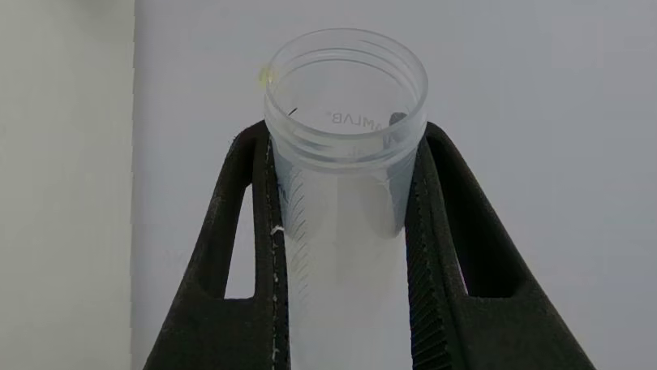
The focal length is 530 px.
**When you look at this photo, can you tell me which of the two, point <27, 178> or point <487, 105>, is positioned farther away from the camera that took it?**
point <487, 105>

**How far is point <459, 182> located from point <81, 6> in centimetres? Number only.**
29.8

**Depth of point <432, 10> minus depth of point <459, 182> in centimetres? Number only.**
20.9

**Say whether point <551, 101> is located less than 24 centimetres from the camera that shot this. Answer yes or no.**
no

**what is distance of point <81, 6> to the camera
Report lengths in centimetres. Number only.**
33.4

**Determine the distance from point <654, 230> to point <551, 101>. Report lengths in centimetres. Number only.**
9.4

